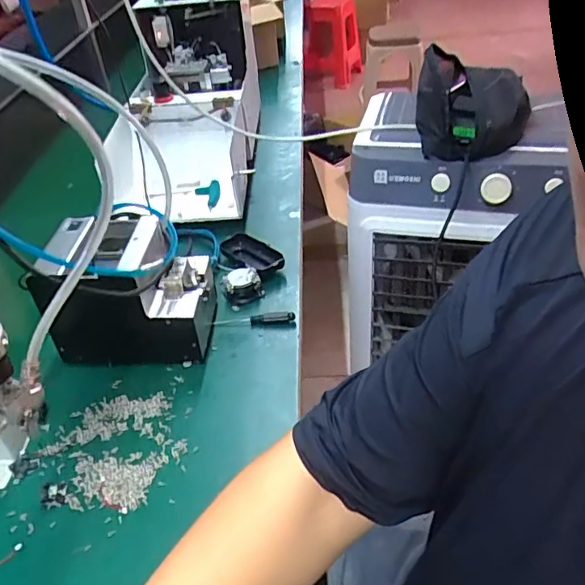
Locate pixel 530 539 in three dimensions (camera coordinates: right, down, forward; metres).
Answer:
(0.115, 0.119, 0.263)

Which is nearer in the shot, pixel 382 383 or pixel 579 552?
pixel 579 552

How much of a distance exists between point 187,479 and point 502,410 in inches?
14.69

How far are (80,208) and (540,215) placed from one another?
1.138 m

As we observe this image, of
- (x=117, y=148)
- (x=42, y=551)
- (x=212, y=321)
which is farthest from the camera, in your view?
(x=117, y=148)

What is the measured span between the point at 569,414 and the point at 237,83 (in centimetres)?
94.9

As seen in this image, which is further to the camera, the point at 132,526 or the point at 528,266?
the point at 132,526

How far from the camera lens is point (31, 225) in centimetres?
127.2

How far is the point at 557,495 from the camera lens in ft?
0.823

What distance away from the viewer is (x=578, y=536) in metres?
0.239

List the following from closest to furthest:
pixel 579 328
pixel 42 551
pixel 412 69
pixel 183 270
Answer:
pixel 579 328, pixel 42 551, pixel 183 270, pixel 412 69

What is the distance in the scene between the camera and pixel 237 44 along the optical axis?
1.032 metres

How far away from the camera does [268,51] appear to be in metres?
1.430

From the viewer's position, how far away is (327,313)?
2121 millimetres

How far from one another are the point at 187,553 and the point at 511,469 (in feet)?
0.788

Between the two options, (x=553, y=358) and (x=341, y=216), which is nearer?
(x=553, y=358)

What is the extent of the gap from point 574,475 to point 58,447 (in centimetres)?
53.1

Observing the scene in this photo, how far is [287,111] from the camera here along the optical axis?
50.30 inches

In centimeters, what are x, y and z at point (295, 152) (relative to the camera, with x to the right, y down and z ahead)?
(0.6, -28.4, 110.2)

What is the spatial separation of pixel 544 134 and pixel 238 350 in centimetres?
53.6

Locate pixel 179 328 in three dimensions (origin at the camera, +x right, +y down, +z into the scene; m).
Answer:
(-0.133, 0.042, 0.642)

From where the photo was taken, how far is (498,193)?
714 mm

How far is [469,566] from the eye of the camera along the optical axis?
1.041 feet
